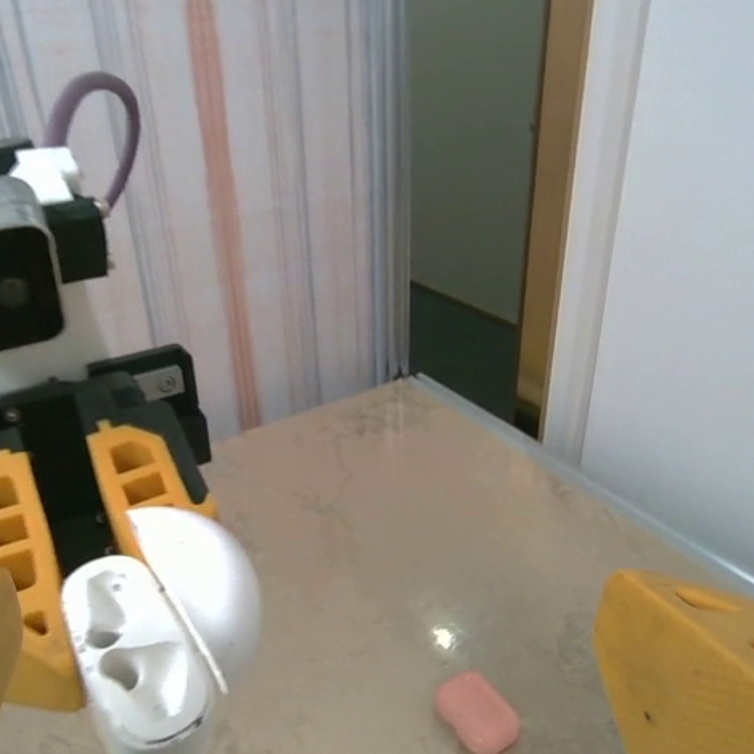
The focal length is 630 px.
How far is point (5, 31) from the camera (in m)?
0.633
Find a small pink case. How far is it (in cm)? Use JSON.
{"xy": [486, 724], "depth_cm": 45.0}
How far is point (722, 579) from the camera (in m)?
0.577
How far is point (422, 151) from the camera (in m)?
3.181
